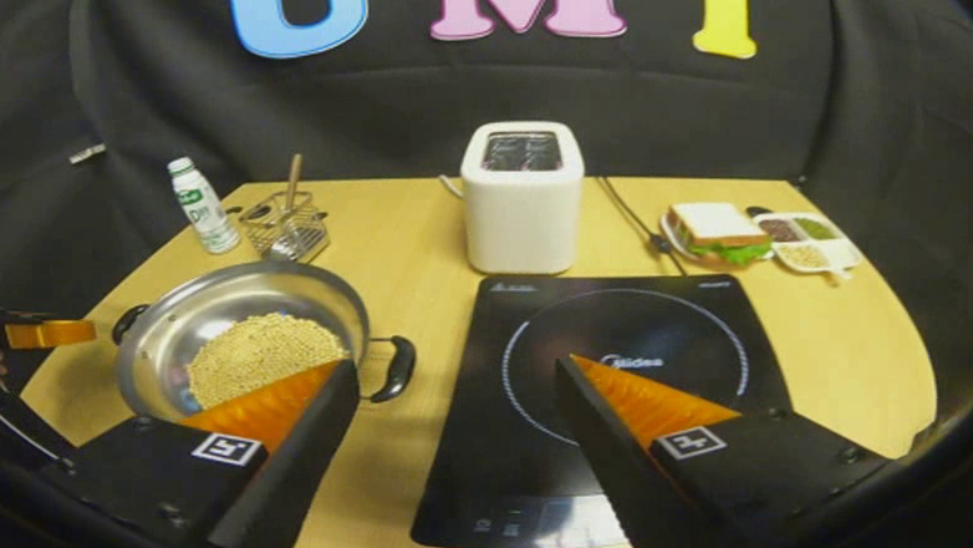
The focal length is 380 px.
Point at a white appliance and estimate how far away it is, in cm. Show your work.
Position in the image: (519, 161)
Edge pixels: (464, 197), (581, 197)
Size in the image = 581 - 464 = 117 px
Physical size ≈ 11.3 cm
Depth = focal length · physical size / size in the image = 380 · 11.3 / 117 = 36.7 cm
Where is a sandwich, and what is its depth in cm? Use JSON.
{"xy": [713, 229], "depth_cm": 36.1}
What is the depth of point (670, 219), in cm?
43.5
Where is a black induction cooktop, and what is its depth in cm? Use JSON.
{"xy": [514, 500], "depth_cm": 16.6}
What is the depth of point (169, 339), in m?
0.30
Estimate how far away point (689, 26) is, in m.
0.48
